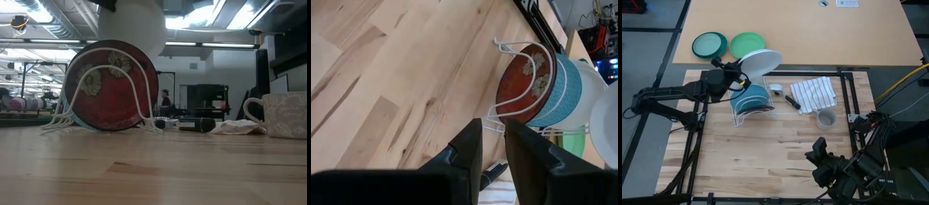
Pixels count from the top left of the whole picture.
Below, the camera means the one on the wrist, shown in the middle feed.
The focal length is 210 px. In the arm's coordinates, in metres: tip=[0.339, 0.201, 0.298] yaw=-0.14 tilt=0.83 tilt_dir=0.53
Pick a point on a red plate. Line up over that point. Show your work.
Red plate: pixel (523, 84)
Where the gripper would land: (359, 122)
Error right in the picture ~ 0.334 m
Error up in the picture ~ 0.093 m
Picture right, in the arm's axes = (cos(yaw), sin(yaw)) = (cos(-0.14), sin(-0.14)) = (0.990, -0.140)
Picture up, in the arm's axes = (-sin(yaw), cos(yaw)) = (0.140, 0.990)
Move = error right * picture right + error up * picture up = 0.334 * (0.990, -0.140) + 0.093 * (0.140, 0.990) = (0.344, 0.045) m
New position = tip + move = (0.339, 0.201) + (0.344, 0.045) = (0.683, 0.246) m
Distance to move = sqrt(0.344**2 + 0.045**2) = 0.347 m
Lined up already (within 0.02 m)? 0.347 >= 0.02, so no
